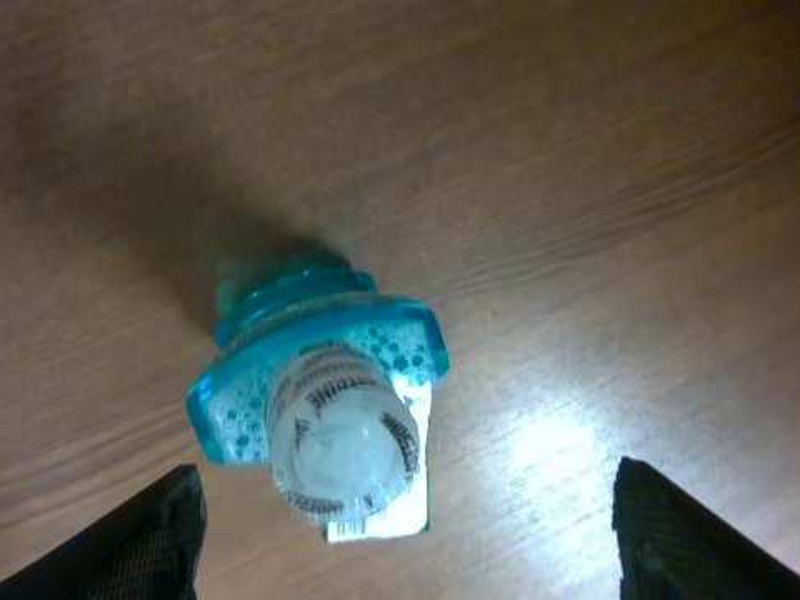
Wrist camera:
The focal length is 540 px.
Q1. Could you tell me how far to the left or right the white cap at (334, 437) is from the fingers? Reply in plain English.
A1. In the left-right direction, the white cap at (334, 437) is displaced from the claw by 1.1 centimeters to the left.

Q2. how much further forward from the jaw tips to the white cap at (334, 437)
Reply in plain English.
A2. For the fingertips to be even with the white cap at (334, 437), the arm must advance 1.3 centimeters.

